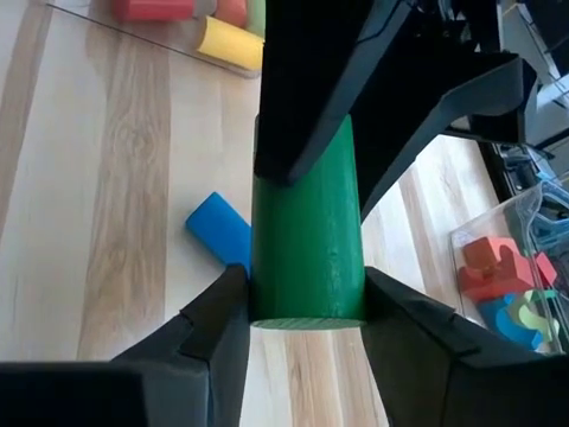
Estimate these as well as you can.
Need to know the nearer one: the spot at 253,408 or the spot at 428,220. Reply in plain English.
The spot at 253,408 is nearer.
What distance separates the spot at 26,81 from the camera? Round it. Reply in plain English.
About 24 cm.
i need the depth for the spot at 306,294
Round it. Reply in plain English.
Estimated at 9 cm.
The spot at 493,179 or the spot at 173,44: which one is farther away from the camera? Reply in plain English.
The spot at 493,179, it's more distant.
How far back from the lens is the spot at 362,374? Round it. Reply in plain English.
Approximately 30 cm.
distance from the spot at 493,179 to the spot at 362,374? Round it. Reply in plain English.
About 42 cm apart.
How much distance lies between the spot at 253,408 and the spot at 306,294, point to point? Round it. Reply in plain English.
Around 18 cm.
